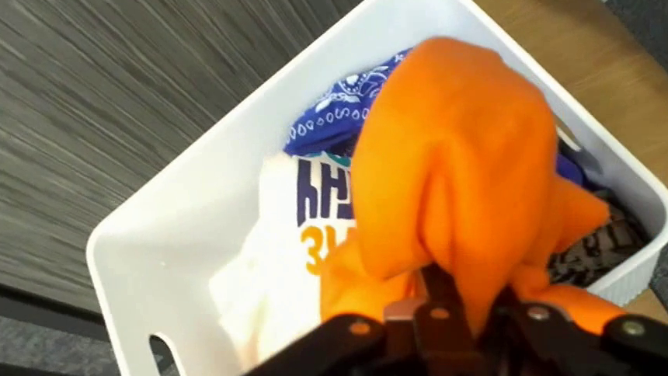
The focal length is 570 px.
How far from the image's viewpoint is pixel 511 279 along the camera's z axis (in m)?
0.144

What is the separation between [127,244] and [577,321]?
19.61 inches

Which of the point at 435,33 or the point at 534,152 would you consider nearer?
the point at 534,152

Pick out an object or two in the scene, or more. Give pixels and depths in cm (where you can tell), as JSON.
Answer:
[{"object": "wooden table", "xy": [619, 85], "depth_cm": 51.2}, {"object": "cream cloth", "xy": [274, 279]}, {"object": "white bin", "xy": [188, 223], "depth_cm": 57.6}, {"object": "blue bandana", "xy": [328, 121], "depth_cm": 51.0}, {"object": "dark mottled cloth", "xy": [604, 249], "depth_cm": 36.1}]

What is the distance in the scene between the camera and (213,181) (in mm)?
546

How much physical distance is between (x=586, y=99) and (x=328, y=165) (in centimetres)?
25.0

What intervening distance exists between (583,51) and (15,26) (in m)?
0.572

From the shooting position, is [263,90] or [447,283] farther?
[263,90]

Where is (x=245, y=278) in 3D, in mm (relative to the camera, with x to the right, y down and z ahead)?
(-98, 100, 631)

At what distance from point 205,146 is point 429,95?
0.385 m

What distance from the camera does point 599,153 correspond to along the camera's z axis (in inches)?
13.87

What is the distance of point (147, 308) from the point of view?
0.533 meters

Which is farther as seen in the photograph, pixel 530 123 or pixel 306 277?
pixel 306 277

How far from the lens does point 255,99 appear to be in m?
0.496

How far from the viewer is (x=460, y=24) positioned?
452 mm

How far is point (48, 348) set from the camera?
1.398m

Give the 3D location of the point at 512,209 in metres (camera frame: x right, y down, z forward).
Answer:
(0.044, 0.005, 0.139)

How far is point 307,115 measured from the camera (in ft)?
1.710
